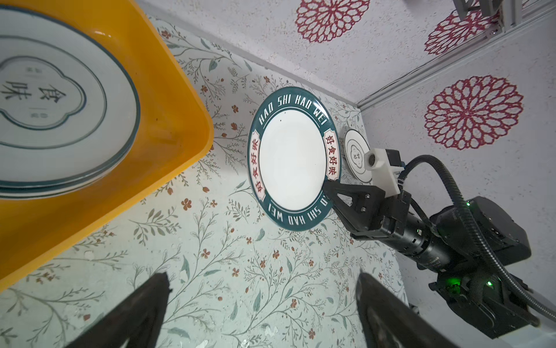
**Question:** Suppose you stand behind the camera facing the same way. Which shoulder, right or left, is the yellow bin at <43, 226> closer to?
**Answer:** Left

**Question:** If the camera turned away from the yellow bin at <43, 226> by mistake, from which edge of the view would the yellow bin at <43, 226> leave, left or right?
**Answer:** Left

